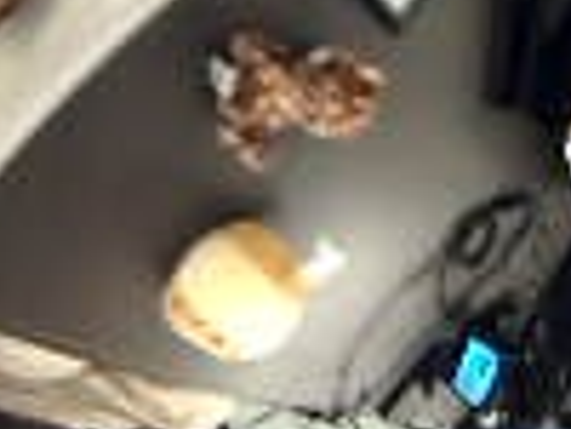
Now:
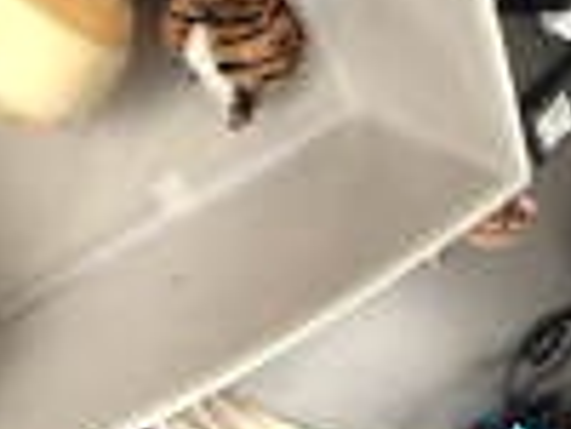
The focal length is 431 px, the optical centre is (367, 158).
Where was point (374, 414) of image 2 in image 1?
[299, 359]
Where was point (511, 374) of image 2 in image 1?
[443, 283]
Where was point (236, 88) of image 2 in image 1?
out of view
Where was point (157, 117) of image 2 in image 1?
out of view
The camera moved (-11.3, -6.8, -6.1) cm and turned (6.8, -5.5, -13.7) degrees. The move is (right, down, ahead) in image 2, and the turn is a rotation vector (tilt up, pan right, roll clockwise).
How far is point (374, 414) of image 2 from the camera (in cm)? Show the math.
Match in image 1: (299, 359)
Lens distortion: too large to triangulate
Depth: about 49.7 cm
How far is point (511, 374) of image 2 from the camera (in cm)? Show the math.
Match in image 1: (443, 283)
Lens distortion: too large to triangulate
Depth: about 59.2 cm
